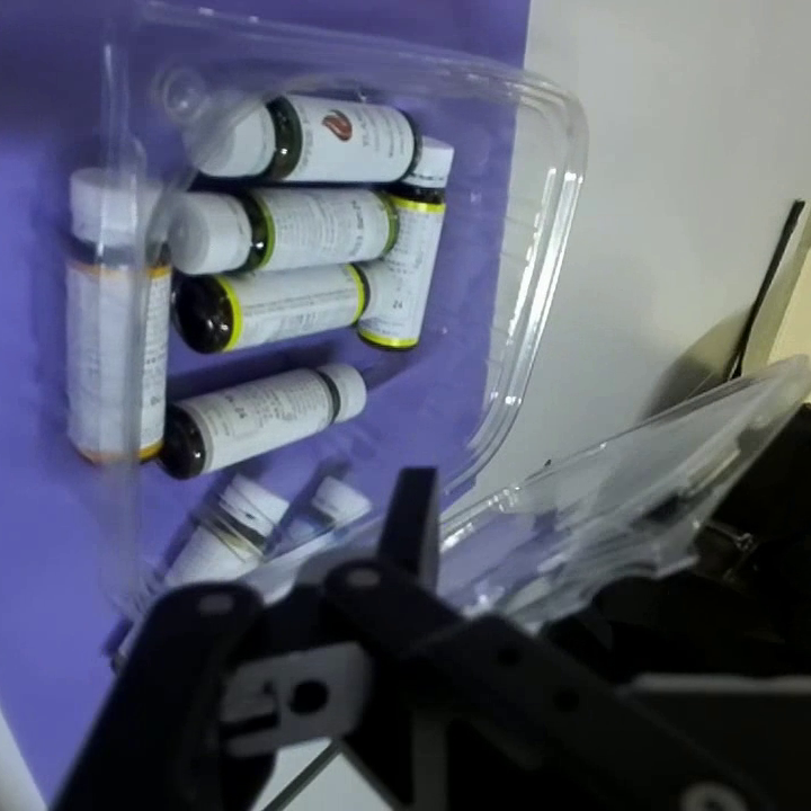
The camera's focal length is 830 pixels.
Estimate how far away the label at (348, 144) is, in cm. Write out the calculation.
Real span ≈ 2.3 cm
Edges: (348, 182), (350, 103)
Apparent span = sqrt((350 - 348)^2 + (182 - 103)^2) = 79 px
Depth = focal length * real span / apparent span = 830 * 2.3 / 79 = 24.2 cm
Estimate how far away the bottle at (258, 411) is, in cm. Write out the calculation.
Real span ≈ 2.3 cm
Edges: (250, 382), (270, 449)
Apparent span = sqrt((270 - 250)^2 + (449 - 382)^2) = 70 px
Depth = focal length * real span / apparent span = 830 * 2.3 / 70 = 27.3 cm
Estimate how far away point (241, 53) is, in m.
0.229
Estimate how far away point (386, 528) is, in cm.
13.0
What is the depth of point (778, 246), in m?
0.912
